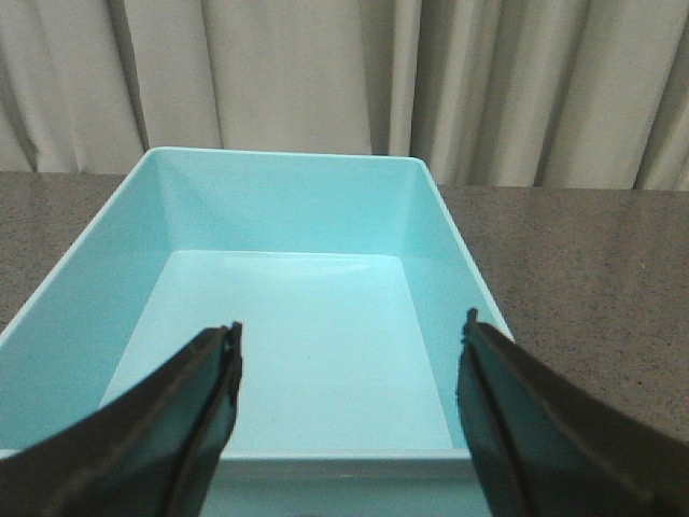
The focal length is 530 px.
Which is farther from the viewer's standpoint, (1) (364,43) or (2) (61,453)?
(1) (364,43)

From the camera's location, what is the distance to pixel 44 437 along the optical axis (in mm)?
270

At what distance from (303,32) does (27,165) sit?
0.37 meters

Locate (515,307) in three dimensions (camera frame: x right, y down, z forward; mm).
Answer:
(146, 63, 456)

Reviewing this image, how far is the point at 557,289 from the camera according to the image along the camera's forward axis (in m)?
0.48

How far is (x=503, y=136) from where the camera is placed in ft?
2.27

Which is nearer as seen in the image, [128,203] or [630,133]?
[128,203]

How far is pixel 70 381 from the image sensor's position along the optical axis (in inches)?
11.73

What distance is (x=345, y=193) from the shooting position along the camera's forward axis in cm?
48.1

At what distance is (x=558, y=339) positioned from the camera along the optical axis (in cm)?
42.2

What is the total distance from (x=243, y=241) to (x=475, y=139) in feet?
1.20

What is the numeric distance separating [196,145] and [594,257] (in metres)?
0.46

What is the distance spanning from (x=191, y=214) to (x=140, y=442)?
1.409ft

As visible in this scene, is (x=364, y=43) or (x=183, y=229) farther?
(x=364, y=43)

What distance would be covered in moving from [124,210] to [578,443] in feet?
1.22

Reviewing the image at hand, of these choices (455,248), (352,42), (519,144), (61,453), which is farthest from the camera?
(519,144)

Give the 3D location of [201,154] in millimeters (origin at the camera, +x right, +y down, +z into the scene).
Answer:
(-124, -69, 458)

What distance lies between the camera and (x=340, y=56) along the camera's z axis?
1.971ft

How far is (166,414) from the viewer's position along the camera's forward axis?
0.08 m

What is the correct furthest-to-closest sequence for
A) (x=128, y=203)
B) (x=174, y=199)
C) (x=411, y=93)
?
1. (x=411, y=93)
2. (x=174, y=199)
3. (x=128, y=203)

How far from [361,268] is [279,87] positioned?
0.847 ft

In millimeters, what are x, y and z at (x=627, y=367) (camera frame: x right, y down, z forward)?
(210, 99, 397)

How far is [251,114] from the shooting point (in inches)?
25.16
